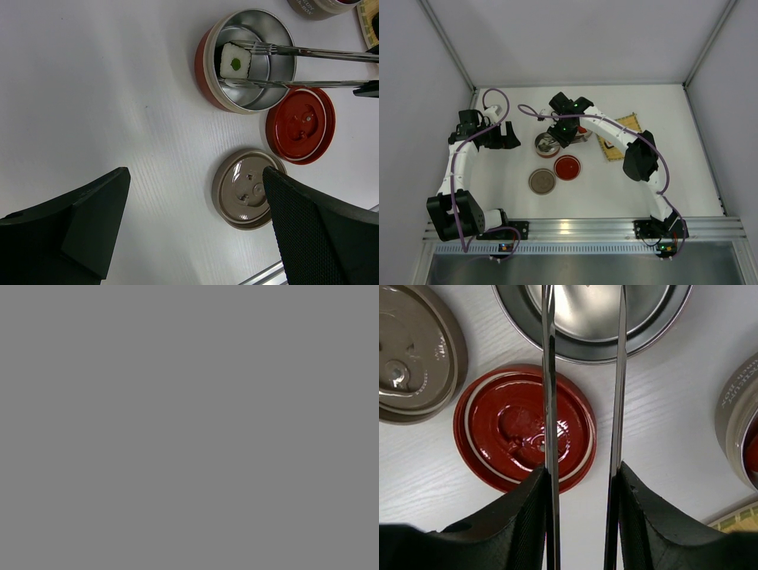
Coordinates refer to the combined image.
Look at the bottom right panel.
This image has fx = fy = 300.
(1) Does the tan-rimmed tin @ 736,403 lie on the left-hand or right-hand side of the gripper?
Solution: right
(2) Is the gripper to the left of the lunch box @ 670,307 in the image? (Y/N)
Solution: Y
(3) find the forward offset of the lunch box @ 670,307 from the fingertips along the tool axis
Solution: 81 mm
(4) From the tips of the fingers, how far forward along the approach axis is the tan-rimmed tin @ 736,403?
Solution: 57 mm
